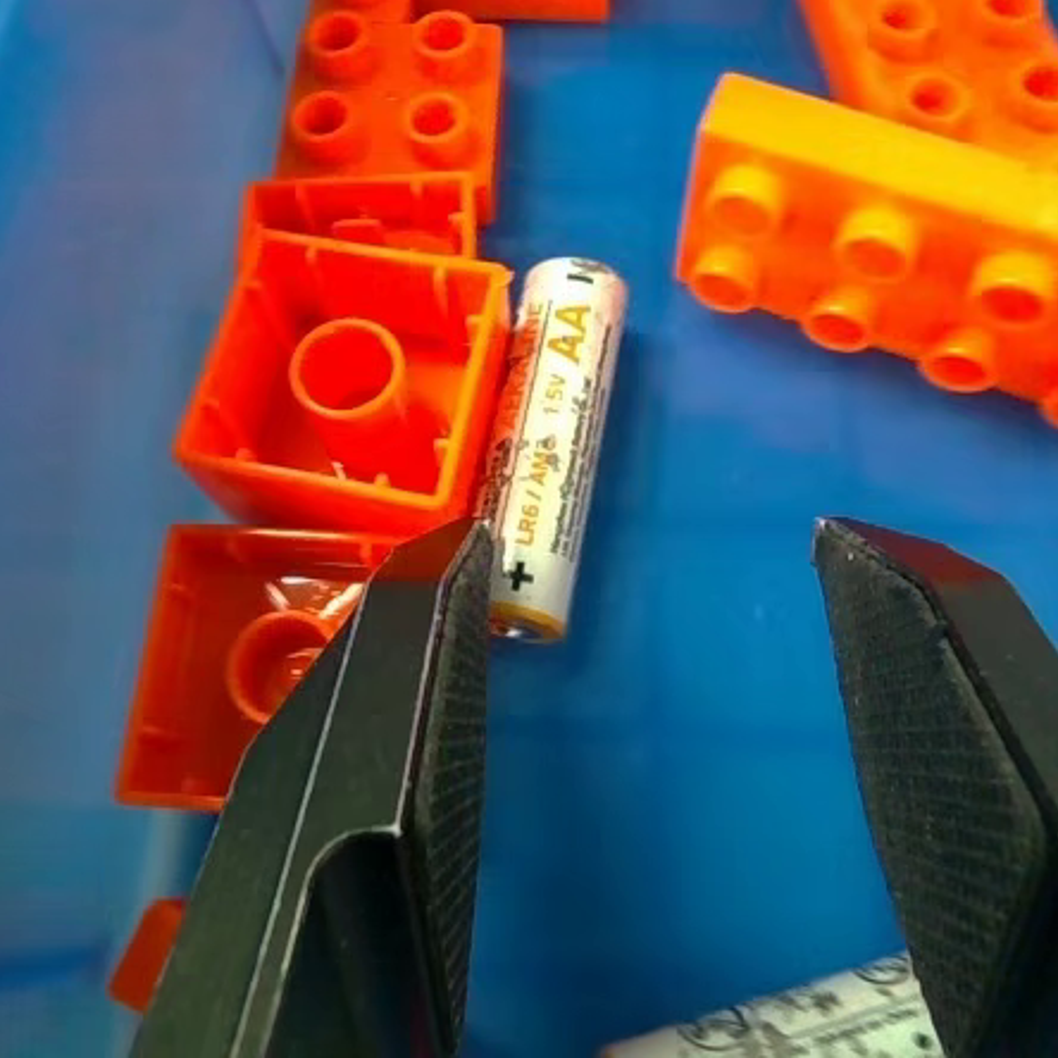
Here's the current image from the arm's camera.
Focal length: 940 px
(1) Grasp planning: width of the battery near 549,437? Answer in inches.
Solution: About 0.5 inches
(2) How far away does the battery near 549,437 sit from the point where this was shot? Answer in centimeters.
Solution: About 11.6 centimeters
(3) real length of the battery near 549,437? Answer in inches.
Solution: About 2.0 inches
